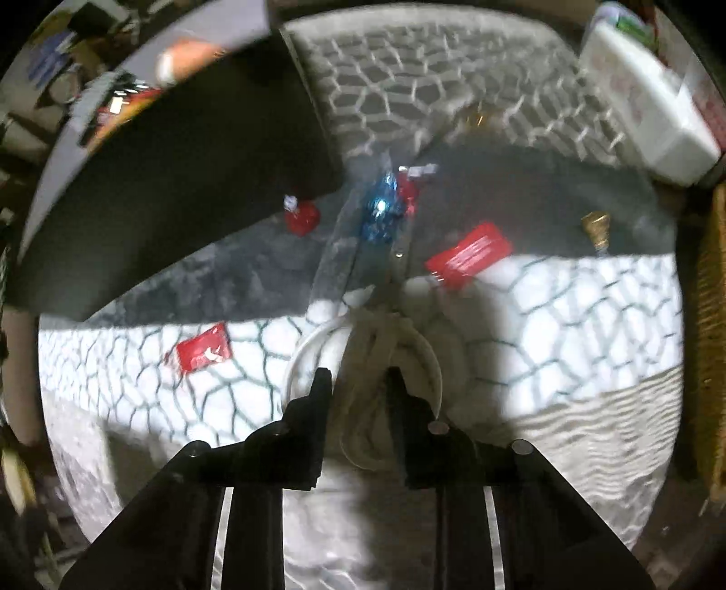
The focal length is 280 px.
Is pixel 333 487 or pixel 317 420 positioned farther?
pixel 333 487

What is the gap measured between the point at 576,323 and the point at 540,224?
6.3 cm

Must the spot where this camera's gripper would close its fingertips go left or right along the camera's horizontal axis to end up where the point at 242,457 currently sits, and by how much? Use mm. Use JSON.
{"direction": "left", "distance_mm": 33}

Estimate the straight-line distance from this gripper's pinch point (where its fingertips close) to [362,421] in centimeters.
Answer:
2.4

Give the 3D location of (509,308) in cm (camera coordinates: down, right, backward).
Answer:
(0.4, 8.3, -13.5)

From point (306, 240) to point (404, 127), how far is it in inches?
4.09

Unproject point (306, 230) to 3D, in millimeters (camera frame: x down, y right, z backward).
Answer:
(-41, -29, -157)

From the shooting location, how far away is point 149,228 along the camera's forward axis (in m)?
0.139

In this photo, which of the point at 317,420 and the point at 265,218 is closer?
the point at 317,420

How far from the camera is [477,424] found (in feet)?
0.420

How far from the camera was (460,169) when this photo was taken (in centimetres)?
15.2

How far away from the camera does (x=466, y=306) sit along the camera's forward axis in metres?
0.139

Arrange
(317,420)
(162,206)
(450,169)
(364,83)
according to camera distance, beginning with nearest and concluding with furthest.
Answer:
(317,420) < (162,206) < (450,169) < (364,83)

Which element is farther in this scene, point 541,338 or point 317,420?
point 541,338

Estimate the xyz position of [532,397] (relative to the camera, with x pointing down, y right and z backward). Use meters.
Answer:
(0.053, 0.097, -0.125)

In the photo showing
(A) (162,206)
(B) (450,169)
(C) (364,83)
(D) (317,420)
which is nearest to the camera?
(D) (317,420)

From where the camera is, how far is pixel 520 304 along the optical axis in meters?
0.134

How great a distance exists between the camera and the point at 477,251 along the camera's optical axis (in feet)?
0.465

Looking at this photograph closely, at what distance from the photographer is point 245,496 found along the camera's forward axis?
0.168 ft

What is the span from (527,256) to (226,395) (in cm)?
19.6

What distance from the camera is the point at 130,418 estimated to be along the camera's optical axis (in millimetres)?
160

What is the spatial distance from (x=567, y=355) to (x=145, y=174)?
0.813 feet

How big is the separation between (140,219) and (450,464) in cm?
19.6

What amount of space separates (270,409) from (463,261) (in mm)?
135

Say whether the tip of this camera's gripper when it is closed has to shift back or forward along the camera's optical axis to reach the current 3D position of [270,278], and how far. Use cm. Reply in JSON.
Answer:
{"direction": "forward", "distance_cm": 2.8}

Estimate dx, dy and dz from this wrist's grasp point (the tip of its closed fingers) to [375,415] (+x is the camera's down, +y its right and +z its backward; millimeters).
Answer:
(21, 8, -2)

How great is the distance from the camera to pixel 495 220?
143 mm
